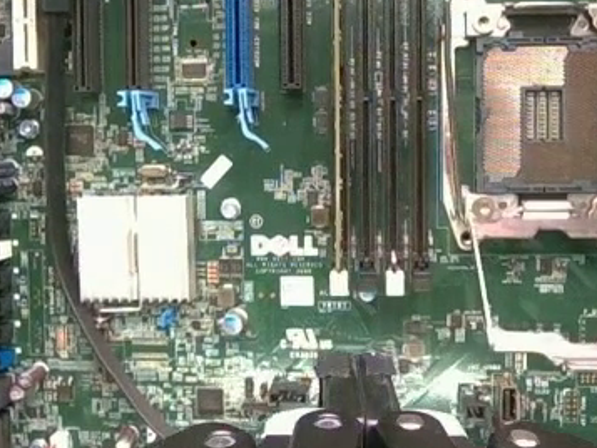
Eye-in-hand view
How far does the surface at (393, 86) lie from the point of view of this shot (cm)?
24.9 centimeters.
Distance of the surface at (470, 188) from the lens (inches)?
9.9 inches.
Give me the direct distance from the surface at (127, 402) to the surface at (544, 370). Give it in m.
0.163 meters.
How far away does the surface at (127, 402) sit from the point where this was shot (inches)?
10.4 inches.
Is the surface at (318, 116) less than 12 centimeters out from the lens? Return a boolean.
False
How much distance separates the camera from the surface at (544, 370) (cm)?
25.8 centimeters.
